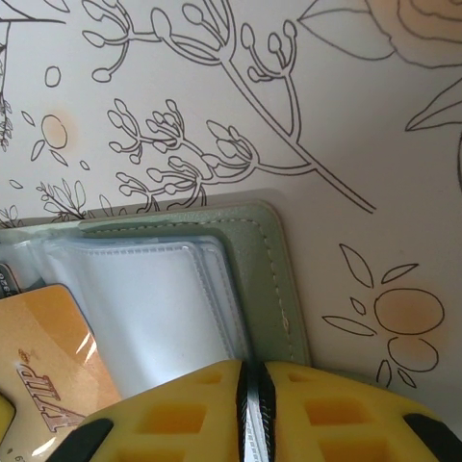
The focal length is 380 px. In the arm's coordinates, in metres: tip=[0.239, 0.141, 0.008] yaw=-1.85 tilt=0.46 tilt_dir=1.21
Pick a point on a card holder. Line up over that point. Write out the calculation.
Card holder: at (156, 298)
Going straight down, the gripper lands at: (256, 373)
Gap right in the image ≈ -0.027 m
Gap up in the image ≈ 0.016 m
Image right, in the arm's axes = (cos(yaw), sin(yaw)) = (cos(-1.85), sin(-1.85)) = (-0.276, -0.961)
Image up, in the arm's axes = (-sin(yaw), cos(yaw)) = (0.961, -0.276)
Move = gap right × image right + gap up × image up = -0.027 × (-0.276, -0.961) + 0.016 × (0.961, -0.276) = (0.023, 0.022) m
Target = tip + move = (0.239, 0.141) + (0.023, 0.022) = (0.262, 0.163) m
Distance to move = √(0.023² + 0.022²) = 0.032 m
Lined up before moving (within 0.02 m)? 0.032 ≥ 0.02, so no
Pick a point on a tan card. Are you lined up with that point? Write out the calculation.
Tan card: at (25, 346)
Going straight down, the gripper lands at: (256, 373)
Gap right in the image ≈ -0.077 m
Gap up in the image ≈ -0.011 m (measured in the arm's xy plane; from this camera angle, the point appears above the landing spot)
Image right, in the arm's axes = (cos(yaw), sin(yaw)) = (cos(-1.85), sin(-1.85)) = (-0.276, -0.961)
Image up, in the arm's axes = (-sin(yaw), cos(yaw)) = (0.961, -0.276)
Move = gap right × image right + gap up × image up = -0.077 × (-0.276, -0.961) + (-0.011) × (0.961, -0.276) = (0.011, 0.077) m
Target = tip + move = (0.239, 0.141) + (0.011, 0.077) = (0.250, 0.218) m
Distance to move = √(0.011² + 0.077²) = 0.078 m
Lined up (within 0.02 m)? 0.078 ≥ 0.02, so no
